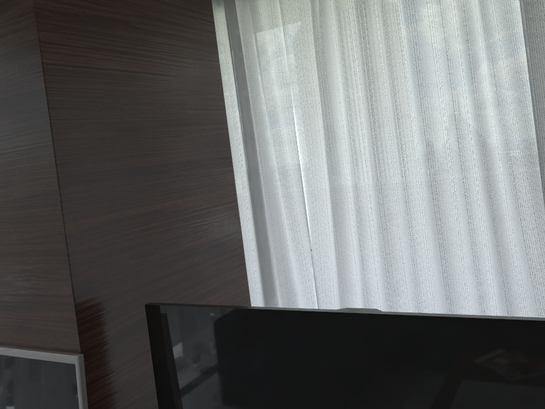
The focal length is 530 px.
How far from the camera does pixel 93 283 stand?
1.46 meters

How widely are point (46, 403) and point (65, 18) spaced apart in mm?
1042

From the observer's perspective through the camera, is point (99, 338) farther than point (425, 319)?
Yes

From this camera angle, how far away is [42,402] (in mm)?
1499

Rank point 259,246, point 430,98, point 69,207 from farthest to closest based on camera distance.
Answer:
point 259,246
point 430,98
point 69,207

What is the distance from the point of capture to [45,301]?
1457 mm

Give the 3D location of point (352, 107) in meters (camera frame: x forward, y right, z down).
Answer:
(2.52, 0.39, -0.47)

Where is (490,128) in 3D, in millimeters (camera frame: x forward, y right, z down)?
(2233, 931, -324)

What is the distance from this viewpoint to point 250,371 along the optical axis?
4.38 feet

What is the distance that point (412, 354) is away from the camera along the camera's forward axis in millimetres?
1118

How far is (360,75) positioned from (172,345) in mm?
1609

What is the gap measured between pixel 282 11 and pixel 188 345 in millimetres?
1825

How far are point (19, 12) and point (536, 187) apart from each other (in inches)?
77.9

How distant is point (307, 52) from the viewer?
260 cm

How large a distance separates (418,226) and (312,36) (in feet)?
3.49

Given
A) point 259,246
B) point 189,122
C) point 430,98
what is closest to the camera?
point 189,122

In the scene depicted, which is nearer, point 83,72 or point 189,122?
point 83,72

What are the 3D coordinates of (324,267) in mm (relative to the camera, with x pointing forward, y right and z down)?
(2731, 263, 317)

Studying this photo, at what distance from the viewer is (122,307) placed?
1536 millimetres

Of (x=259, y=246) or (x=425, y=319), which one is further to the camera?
(x=259, y=246)

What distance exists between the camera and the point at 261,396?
133cm

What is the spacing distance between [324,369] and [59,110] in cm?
93

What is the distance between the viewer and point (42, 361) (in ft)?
4.87
